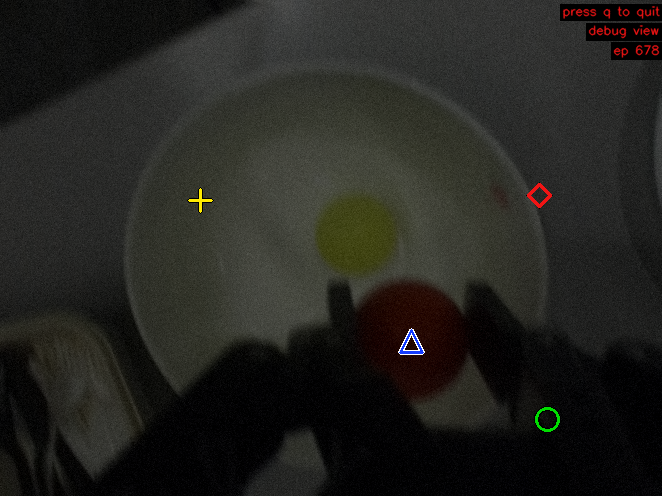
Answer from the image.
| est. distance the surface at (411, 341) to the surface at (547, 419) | 65 mm |
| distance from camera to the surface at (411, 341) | 157 mm |
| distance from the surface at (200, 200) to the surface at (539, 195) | 175 mm |
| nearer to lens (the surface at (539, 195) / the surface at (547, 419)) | the surface at (547, 419) |
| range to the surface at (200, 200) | 258 mm |
